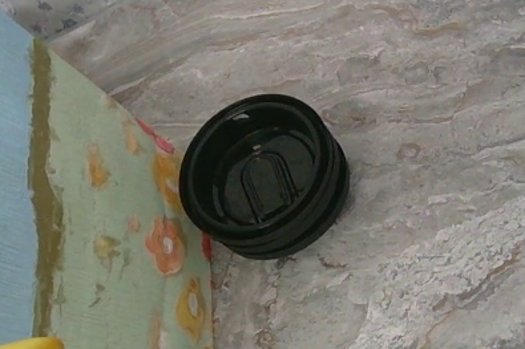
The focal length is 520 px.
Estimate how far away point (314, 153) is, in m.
0.30
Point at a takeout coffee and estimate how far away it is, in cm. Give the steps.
Location: (263, 177)
Opposite edges: (207, 234), (321, 121)
Size in the image = √((321 − 207)² + (234 − 121)²) = 161 px
Real size ≈ 8.6 cm
Distance = focal length × real size ÷ size in the image = 520 × 8.6 ÷ 161 = 27.8 cm
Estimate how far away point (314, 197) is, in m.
0.27
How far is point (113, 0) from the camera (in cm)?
52.6
